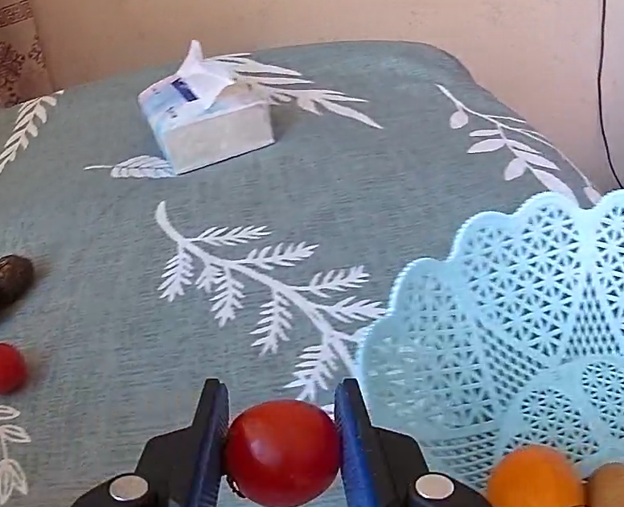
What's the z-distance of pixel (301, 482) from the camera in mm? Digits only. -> 98
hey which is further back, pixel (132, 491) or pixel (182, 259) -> pixel (182, 259)
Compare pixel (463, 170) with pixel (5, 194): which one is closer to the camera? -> pixel (463, 170)
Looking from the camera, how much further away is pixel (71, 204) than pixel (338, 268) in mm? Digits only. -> 87
